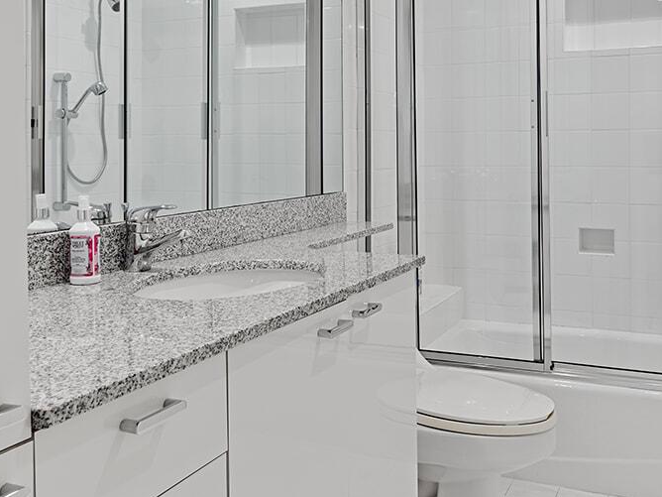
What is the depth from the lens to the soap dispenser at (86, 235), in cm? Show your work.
Edges: (83, 197), (85, 285)
Actual span across the line of sight: about 18.7 cm
Span in the image = sqrt((85 - 83)^2 + (285 - 197)^2) = 88 px
Focal length: about 660 px
Distance = focal length * actual span / span in the image = 660 * 18.7 / 88 = 140.2 cm
